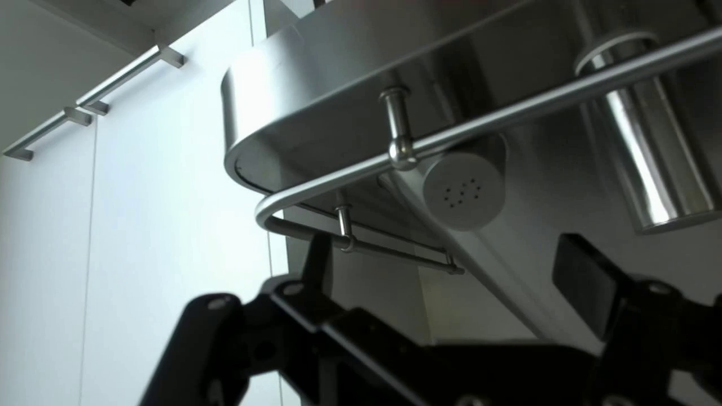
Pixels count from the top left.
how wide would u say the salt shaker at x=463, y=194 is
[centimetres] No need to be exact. about 4 centimetres
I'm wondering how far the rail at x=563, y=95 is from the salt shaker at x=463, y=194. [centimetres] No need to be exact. about 6 centimetres
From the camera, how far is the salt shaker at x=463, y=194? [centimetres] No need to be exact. about 19 centimetres
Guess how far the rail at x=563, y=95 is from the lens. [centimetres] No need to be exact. about 15 centimetres
